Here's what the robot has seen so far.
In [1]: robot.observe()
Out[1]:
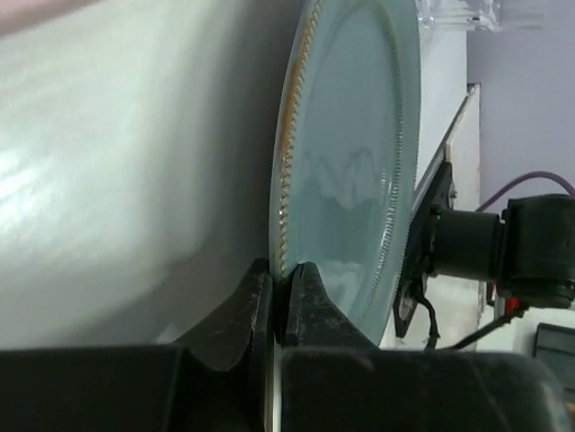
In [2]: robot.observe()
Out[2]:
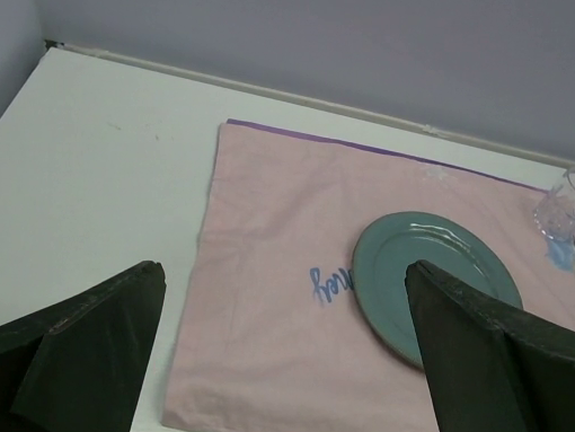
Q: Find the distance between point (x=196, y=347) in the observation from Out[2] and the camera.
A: About 16.6 inches.
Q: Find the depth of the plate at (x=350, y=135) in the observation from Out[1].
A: It's roughly 8.8 inches from the lens.
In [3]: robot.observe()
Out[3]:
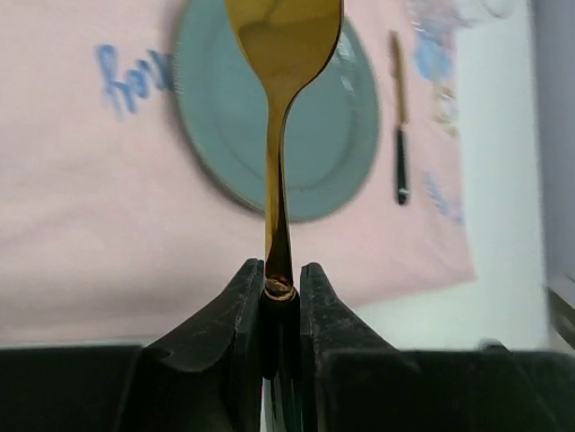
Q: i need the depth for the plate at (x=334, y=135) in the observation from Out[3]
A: It's about 16.3 inches away.
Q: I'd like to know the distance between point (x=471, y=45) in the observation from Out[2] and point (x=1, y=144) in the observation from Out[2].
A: It comes to 24.9 inches.
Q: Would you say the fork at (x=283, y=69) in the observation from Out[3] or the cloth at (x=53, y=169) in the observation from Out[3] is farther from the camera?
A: The cloth.
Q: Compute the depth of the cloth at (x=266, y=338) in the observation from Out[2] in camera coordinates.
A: Close to 17.3 inches.
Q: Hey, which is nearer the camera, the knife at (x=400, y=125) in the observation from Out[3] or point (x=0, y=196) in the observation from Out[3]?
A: That's point (x=0, y=196) in the observation from Out[3].
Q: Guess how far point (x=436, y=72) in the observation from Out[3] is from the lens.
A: I'd say 21.3 inches.
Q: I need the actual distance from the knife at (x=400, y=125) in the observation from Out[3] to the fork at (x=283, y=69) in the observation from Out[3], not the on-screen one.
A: It's about 15.2 inches.
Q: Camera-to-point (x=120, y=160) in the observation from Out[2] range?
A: Maybe 21.4 inches.
